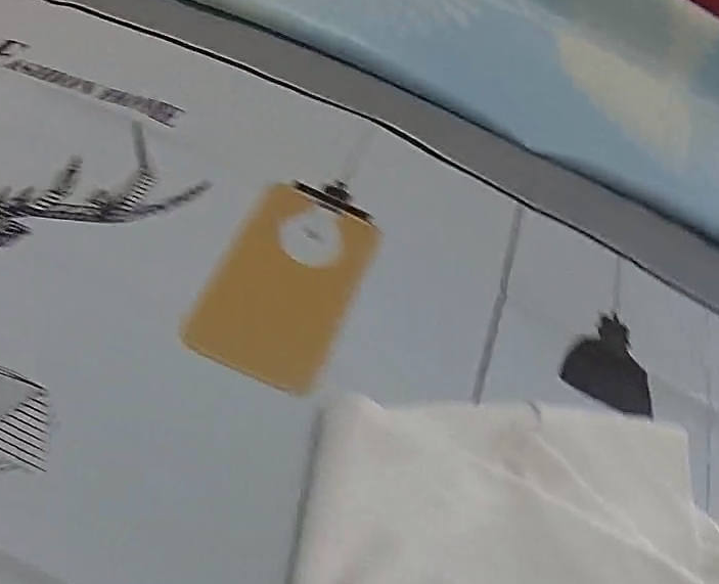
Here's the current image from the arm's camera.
nearer the camera, the spot at pixel (60,329) or the spot at pixel (688,125) = spot at pixel (60,329)
the spot at pixel (96,2) range from camera (mm) = 452
depth of the spot at pixel (68,143) (mm) = 365
camera-nearest of the spot at pixel (665,554) and the spot at pixel (570,326) = spot at pixel (665,554)
the spot at pixel (8,432) camera range (mm) = 262
true distance the spot at pixel (688,125) to the spot at pixel (570,326) (mm) = 257
